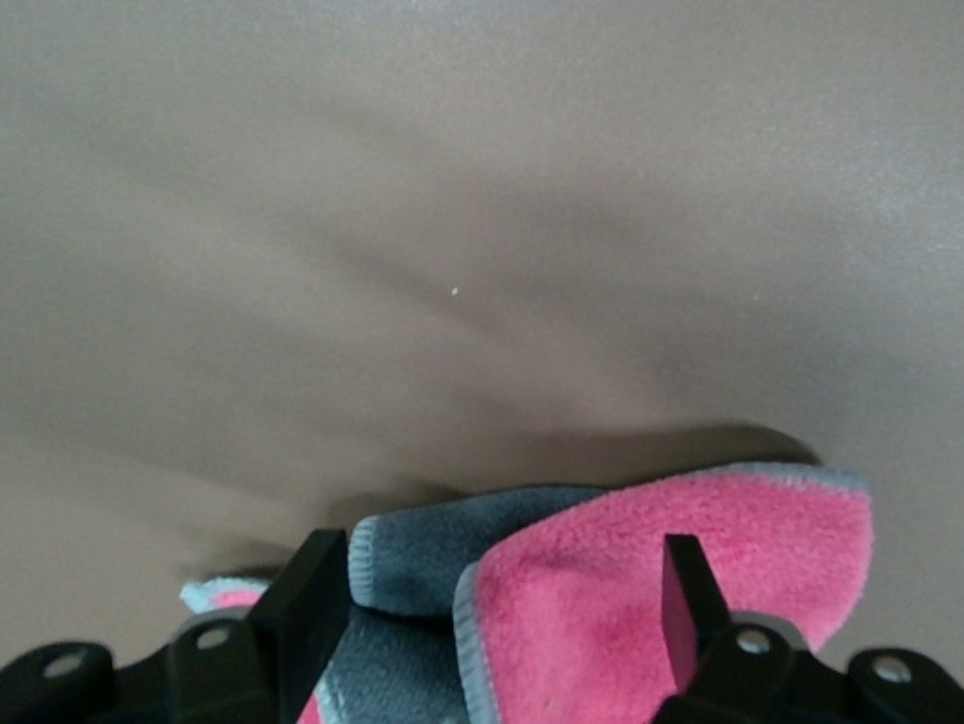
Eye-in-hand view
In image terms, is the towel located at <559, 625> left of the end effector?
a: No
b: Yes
a
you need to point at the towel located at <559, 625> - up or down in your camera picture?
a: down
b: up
a
